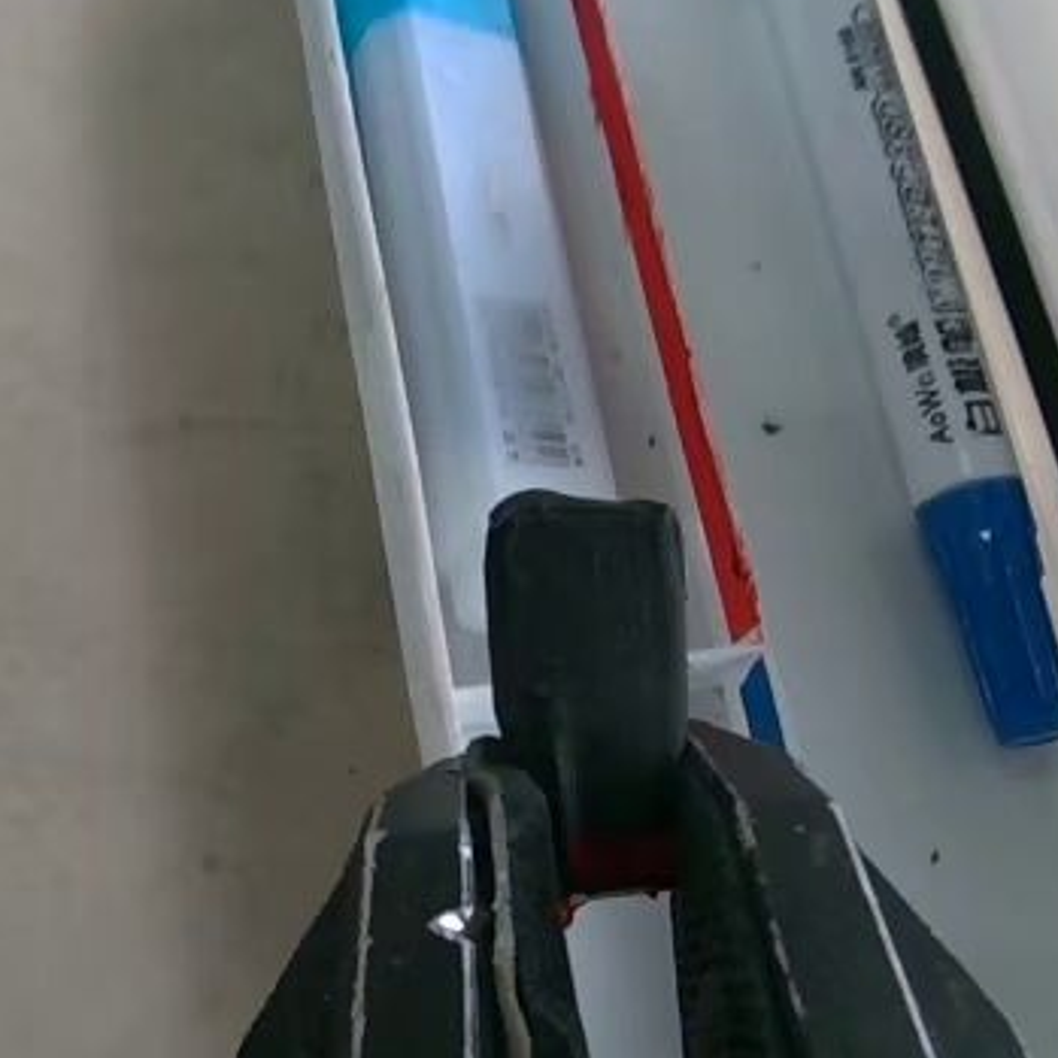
Length of the red marker at pixel (583, 650) (longest side)?
a) 1.8cm b) 3.1cm
b) 3.1cm
To grasp the red marker at pixel (583, 650), what opening width is needed?
a) 1.5cm b) 6.3cm c) 3.0cm
a) 1.5cm
